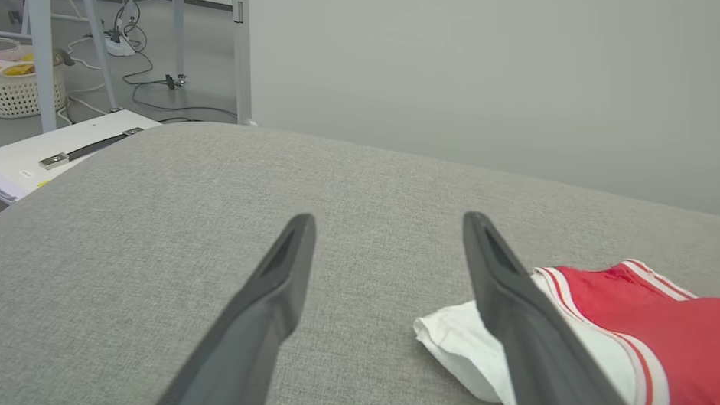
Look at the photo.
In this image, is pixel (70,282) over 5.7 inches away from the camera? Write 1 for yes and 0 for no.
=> 1
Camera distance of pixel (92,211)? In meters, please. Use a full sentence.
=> The distance between the lens and pixel (92,211) is 0.302 meters.
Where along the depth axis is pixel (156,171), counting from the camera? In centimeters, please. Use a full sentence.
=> The distance between the lens and pixel (156,171) is 35.6 centimeters.
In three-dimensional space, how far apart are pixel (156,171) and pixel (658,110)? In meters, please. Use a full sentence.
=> The 3D distance between pixel (156,171) and pixel (658,110) comes to 0.716 meters.
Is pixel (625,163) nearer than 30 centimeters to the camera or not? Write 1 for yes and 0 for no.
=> 0
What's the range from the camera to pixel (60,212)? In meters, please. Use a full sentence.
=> From the lens, pixel (60,212) is about 0.301 meters away.
